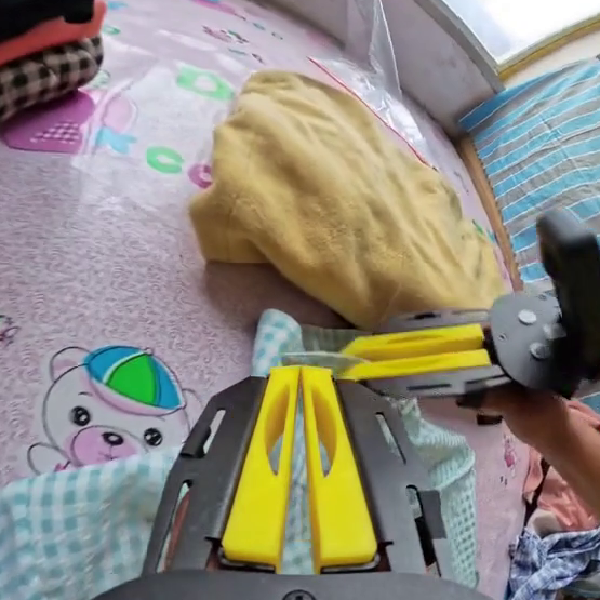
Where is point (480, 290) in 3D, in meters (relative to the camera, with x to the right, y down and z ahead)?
(0.302, -0.030, 0.469)

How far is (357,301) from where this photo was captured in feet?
1.023

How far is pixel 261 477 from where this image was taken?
2.74 inches

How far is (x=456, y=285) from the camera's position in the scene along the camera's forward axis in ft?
1.261

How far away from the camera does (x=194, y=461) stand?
0.072 meters

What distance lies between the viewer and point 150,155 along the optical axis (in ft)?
1.018

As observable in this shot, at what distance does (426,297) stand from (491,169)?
4.876 feet

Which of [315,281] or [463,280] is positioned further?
[463,280]

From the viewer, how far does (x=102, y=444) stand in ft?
0.558

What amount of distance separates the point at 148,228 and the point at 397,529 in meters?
0.299

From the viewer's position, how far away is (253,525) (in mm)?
56

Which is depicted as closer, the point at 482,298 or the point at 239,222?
the point at 239,222

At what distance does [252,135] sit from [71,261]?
201mm

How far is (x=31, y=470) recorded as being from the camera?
13.0cm

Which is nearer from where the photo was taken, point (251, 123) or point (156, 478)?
point (156, 478)

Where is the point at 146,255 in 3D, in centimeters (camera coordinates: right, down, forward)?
(-13.7, -4.5, 25.7)

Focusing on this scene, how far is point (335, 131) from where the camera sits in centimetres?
37.0

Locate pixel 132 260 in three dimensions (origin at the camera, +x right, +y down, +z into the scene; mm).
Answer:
(-145, -41, 247)

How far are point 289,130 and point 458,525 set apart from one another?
1.852 ft

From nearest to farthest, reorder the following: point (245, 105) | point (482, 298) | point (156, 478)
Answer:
point (156, 478)
point (245, 105)
point (482, 298)

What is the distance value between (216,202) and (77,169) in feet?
0.521

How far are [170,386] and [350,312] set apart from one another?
0.637ft

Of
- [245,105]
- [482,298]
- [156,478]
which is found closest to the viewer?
[156,478]
